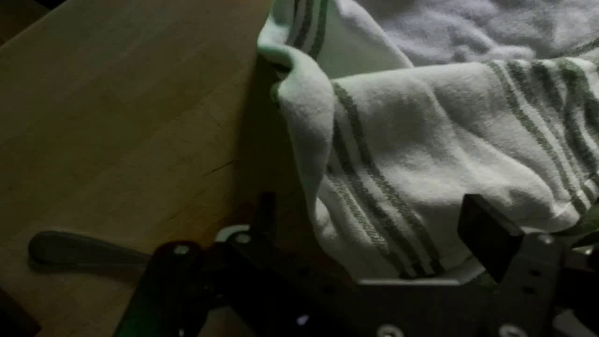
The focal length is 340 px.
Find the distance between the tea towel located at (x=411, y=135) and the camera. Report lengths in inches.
7.2 inches
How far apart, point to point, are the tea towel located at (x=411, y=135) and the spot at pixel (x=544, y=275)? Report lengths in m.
0.105 metres
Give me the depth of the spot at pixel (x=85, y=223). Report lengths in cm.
21.6 centimetres
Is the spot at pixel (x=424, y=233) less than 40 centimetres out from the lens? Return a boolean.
True
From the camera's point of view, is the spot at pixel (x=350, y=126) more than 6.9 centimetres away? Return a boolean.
True
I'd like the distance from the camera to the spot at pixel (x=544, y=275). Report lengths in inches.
3.5 inches
